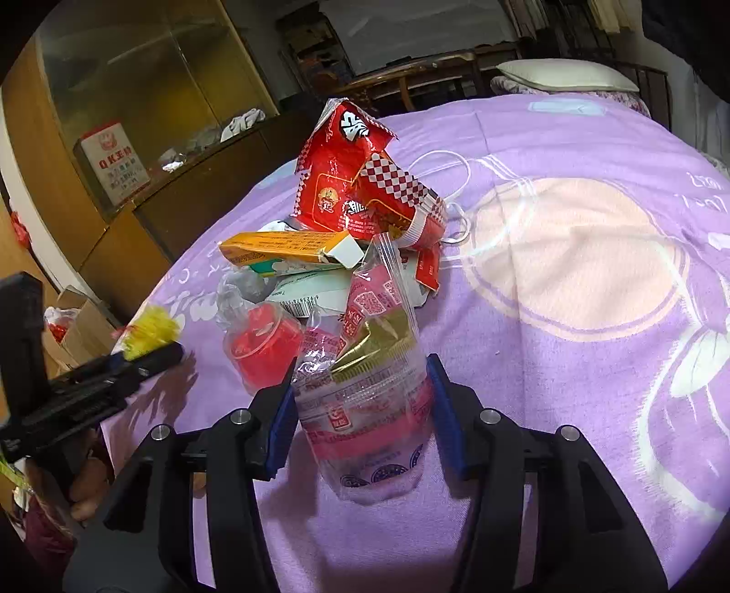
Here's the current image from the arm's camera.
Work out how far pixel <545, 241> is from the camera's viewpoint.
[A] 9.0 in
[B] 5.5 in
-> [B]
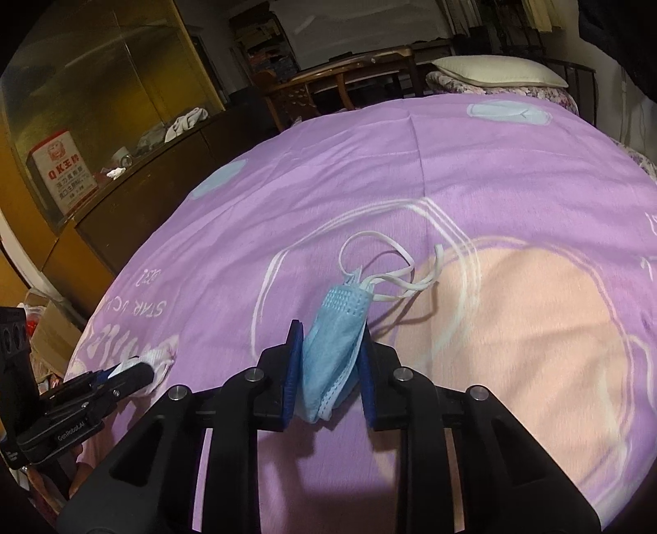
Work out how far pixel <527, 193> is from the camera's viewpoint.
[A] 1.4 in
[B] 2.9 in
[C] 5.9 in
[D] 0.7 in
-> [C]
